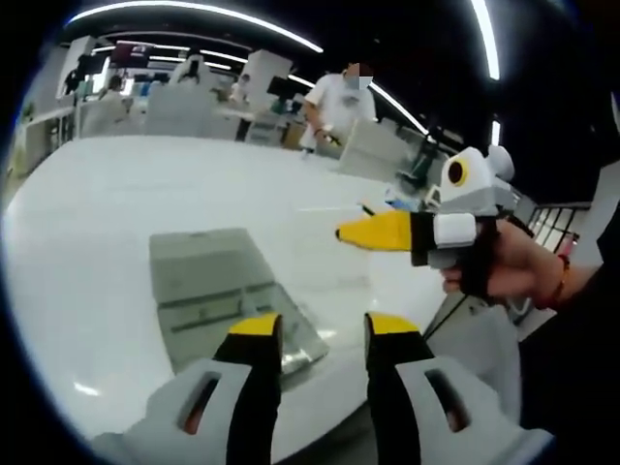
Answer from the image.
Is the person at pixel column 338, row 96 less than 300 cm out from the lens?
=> Yes.
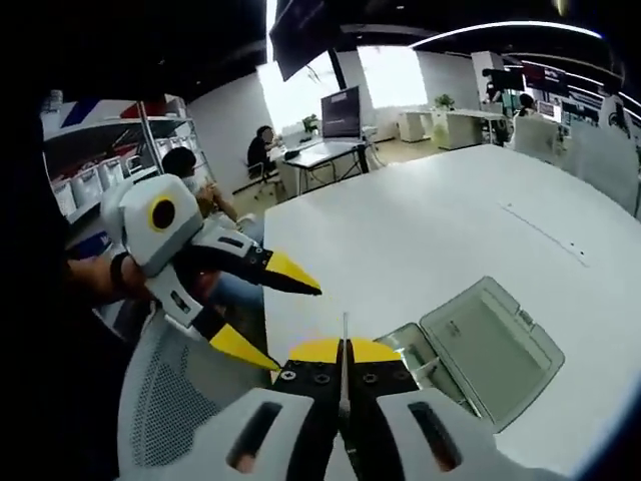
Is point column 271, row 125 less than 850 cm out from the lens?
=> Yes.
